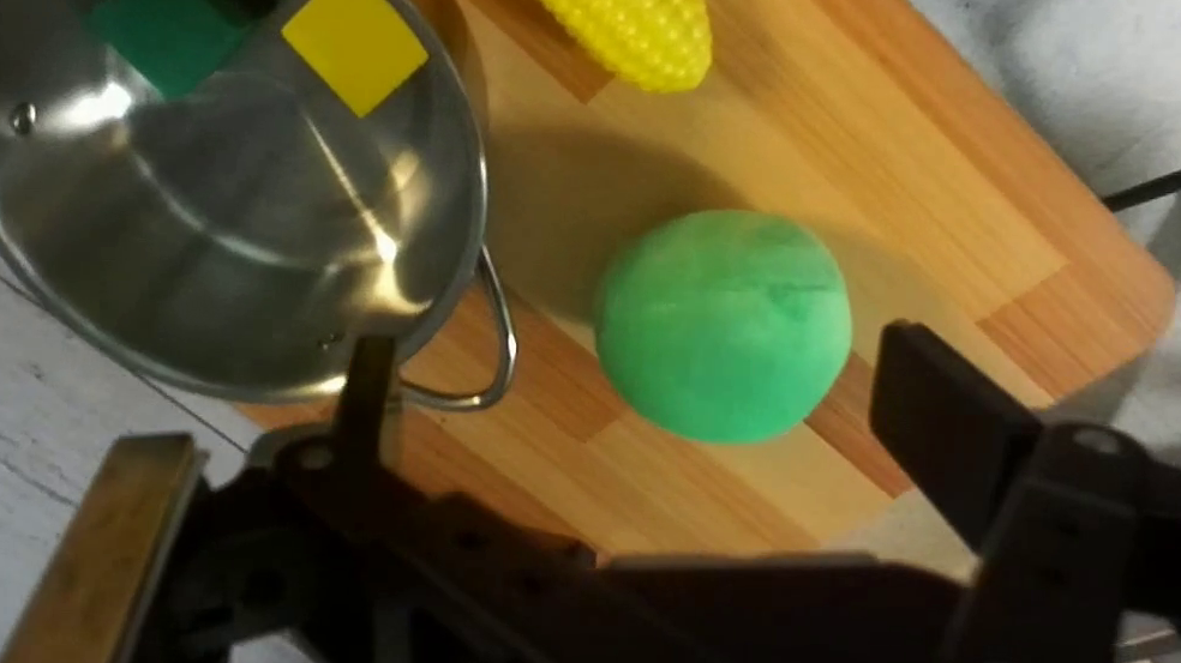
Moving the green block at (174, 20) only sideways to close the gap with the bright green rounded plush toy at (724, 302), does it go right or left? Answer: right
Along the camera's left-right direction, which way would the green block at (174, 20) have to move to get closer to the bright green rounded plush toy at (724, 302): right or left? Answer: right
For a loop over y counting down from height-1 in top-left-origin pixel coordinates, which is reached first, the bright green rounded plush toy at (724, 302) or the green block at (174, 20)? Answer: the bright green rounded plush toy
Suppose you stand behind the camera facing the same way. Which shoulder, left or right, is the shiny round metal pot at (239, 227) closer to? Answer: left
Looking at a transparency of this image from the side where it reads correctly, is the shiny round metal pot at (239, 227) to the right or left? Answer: left
